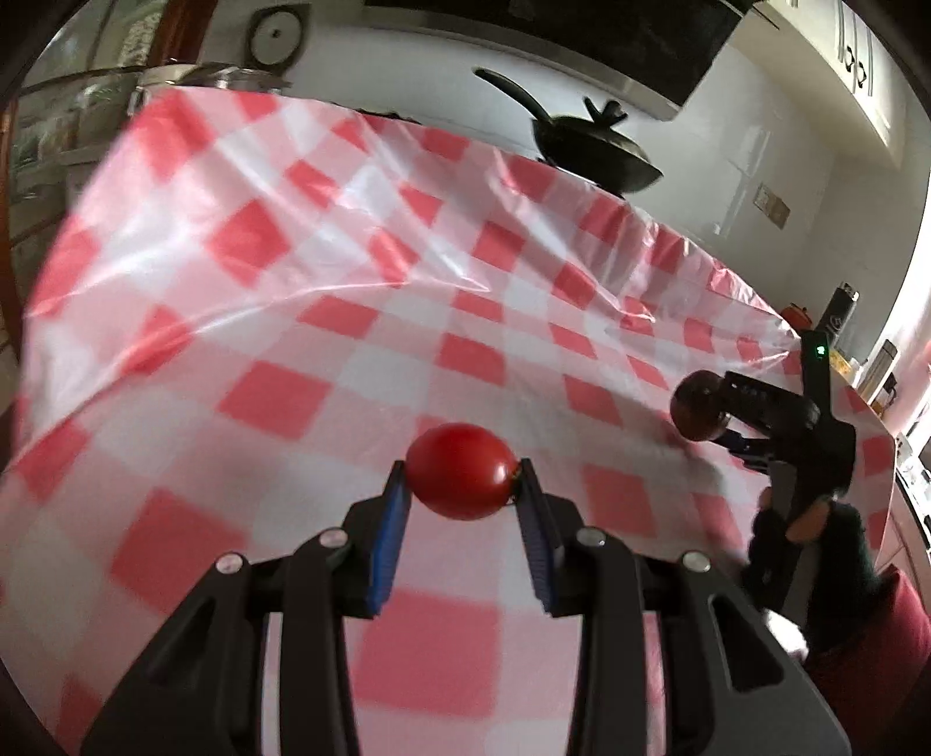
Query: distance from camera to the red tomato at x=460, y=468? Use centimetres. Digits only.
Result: 10.5
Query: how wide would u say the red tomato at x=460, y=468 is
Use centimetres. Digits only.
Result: 3.5
